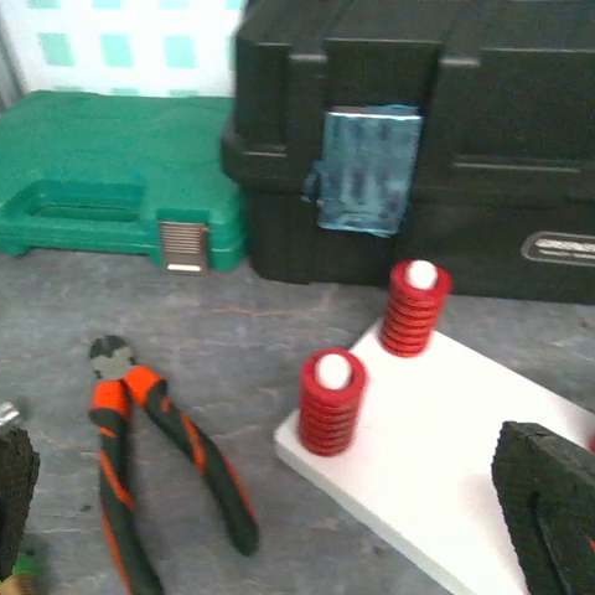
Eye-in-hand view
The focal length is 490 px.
Q1. open gripper how much for the large red spring at [420, 288]? Tell me briefly.
A1. Looks like 28 millimeters.

Q2. Could you estimate how far the large red spring at [420, 288] is from the camera? Tell me briefly.
A2. Looks like 253 millimeters.

Q3. How far off is the white base plate at [412, 477] from whoever took this picture? Tell me briefly.
A3. About 234 millimeters.

Q4. Please compute the straight-line distance between the large red spring at [420, 288] and the white base plate at [412, 477]. Answer in a sentence.
A4. My estimate is 95 millimeters.

